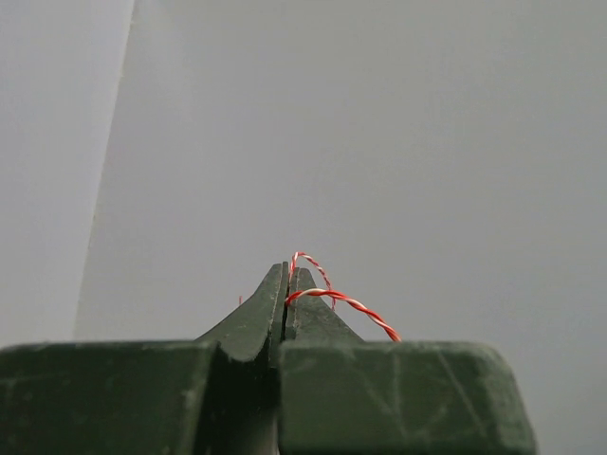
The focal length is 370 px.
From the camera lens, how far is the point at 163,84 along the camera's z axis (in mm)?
514

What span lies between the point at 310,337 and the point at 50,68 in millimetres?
496

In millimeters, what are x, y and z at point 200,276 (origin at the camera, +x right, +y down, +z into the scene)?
(-167, 69, 586)

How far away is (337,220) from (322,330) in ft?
1.512

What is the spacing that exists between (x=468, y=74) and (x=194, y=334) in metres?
0.556

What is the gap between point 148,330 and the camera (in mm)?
619

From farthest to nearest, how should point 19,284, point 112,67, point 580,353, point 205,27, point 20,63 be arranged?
point 580,353
point 112,67
point 205,27
point 19,284
point 20,63

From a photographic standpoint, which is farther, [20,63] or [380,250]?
[380,250]

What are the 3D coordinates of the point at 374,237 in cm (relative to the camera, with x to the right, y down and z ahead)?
(9.9, 0.7, 54.3)

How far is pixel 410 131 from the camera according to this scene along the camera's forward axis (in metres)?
0.500

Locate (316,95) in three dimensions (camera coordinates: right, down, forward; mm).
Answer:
(14, -186, 500)

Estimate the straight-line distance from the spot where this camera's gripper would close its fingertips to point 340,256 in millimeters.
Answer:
408

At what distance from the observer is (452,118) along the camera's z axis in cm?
49.1

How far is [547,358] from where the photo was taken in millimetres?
566

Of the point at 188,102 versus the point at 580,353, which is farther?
the point at 580,353

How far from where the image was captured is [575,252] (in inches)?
20.59

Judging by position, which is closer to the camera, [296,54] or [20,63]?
[20,63]

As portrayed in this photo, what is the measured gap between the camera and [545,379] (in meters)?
0.575

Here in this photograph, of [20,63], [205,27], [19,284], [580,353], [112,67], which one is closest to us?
[20,63]

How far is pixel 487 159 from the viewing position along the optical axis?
0.500 m

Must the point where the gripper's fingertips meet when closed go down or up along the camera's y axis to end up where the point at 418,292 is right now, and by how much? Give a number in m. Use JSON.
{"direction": "down", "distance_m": 0.073}

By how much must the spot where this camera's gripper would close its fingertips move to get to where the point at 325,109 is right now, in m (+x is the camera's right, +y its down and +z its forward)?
(0.032, -0.184, 0.354)

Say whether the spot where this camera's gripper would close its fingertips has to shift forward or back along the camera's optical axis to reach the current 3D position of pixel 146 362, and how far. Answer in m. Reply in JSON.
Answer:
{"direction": "back", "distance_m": 0.116}

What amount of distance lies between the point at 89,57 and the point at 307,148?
30.5 centimetres

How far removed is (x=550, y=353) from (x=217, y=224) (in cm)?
54.5

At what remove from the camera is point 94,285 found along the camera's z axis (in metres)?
0.601

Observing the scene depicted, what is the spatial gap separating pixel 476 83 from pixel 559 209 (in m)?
0.209
